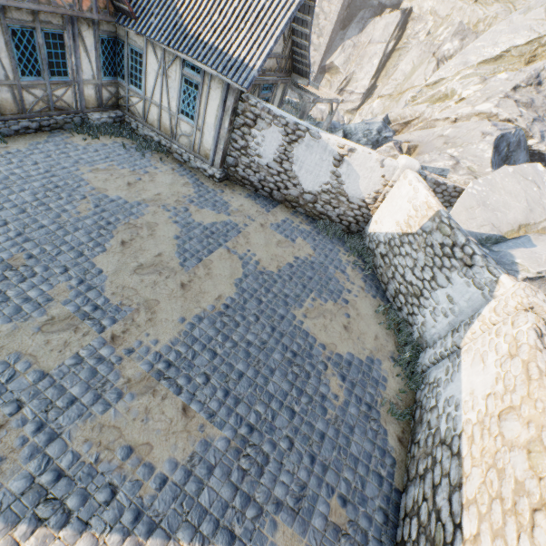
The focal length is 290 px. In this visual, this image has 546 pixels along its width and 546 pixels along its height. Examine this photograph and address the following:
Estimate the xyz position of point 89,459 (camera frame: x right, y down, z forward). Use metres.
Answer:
(-2.78, 2.82, 4.30)

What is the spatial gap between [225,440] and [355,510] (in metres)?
2.55

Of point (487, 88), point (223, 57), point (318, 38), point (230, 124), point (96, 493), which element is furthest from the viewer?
point (318, 38)

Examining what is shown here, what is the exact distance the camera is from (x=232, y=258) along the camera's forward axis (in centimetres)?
843

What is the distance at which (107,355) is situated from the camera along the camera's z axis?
213 inches

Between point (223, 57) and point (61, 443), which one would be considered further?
point (223, 57)

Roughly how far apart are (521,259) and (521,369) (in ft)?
11.8

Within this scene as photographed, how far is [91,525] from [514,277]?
8921mm

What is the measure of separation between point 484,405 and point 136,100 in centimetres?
1396

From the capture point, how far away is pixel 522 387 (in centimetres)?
456

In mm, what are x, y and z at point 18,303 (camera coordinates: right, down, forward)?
(-4951, 595, 5528)

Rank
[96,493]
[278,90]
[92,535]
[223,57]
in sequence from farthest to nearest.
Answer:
[278,90] → [223,57] → [96,493] → [92,535]

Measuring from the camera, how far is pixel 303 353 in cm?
696

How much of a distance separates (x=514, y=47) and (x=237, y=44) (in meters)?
23.5

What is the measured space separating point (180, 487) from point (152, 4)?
42.6ft

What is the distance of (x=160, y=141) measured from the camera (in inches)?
445

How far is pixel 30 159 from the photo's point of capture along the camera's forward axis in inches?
335

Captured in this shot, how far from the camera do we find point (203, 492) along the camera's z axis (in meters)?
4.50

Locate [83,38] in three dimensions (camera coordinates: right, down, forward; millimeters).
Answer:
(-6101, -7547, 9292)

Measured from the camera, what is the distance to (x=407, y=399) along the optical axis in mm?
7045

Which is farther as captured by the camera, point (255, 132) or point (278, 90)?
point (278, 90)

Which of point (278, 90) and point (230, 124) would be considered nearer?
point (230, 124)

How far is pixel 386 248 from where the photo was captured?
32.9 ft
